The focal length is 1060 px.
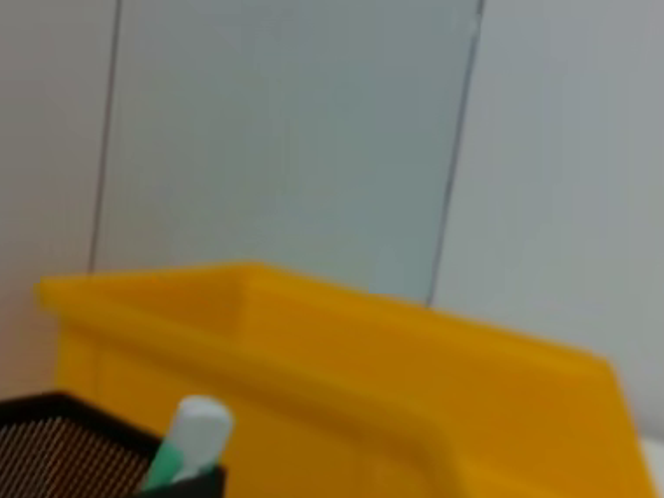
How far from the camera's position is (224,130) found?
56.1 centimetres

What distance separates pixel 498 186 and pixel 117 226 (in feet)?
1.299

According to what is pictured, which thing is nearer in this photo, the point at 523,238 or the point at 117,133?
the point at 117,133

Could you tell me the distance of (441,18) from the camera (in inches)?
30.01

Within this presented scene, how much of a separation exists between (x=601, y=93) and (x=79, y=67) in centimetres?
44.5

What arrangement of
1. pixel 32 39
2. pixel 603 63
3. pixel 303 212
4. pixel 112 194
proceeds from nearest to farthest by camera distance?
pixel 32 39 → pixel 112 194 → pixel 303 212 → pixel 603 63

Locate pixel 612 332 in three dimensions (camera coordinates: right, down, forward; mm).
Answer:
(202, 61, 795)

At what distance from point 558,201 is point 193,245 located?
0.347 m

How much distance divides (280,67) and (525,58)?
0.902ft

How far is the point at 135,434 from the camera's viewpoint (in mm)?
297

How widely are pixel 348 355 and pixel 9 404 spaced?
0.696ft

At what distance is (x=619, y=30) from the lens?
77.7 centimetres

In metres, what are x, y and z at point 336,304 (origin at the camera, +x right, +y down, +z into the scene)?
(0.002, 0.026, 0.494)

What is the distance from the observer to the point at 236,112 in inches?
22.33

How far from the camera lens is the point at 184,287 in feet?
1.576

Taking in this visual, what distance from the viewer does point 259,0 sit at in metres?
0.565

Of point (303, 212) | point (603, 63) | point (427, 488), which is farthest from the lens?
point (603, 63)

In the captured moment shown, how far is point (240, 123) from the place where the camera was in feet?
1.872

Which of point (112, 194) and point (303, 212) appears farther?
point (303, 212)

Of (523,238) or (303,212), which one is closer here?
(303,212)

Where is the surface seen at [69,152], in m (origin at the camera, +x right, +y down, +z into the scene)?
(-0.116, -0.042, 0.462)

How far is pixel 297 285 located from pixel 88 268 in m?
0.099

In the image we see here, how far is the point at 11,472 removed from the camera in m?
0.302
